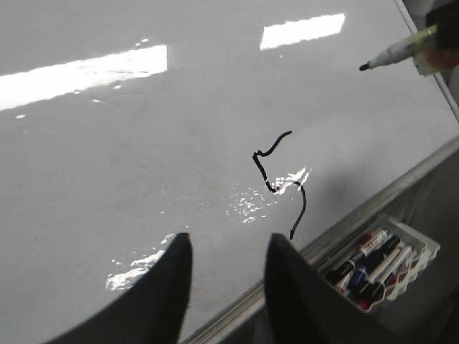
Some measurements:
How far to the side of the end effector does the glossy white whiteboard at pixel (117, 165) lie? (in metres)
0.085 m to the left
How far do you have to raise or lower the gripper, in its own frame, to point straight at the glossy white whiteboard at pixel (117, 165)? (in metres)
0.030 m down
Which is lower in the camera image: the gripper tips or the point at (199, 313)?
the point at (199, 313)
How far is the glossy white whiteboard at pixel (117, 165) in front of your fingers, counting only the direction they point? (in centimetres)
roughly 15.9 cm
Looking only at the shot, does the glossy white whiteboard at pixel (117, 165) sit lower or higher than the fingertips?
higher
